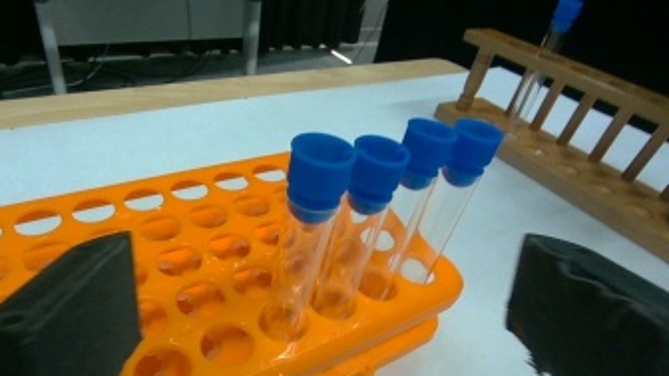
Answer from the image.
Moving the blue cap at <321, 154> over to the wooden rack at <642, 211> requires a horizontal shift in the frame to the right.
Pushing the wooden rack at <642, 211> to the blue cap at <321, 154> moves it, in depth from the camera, closer
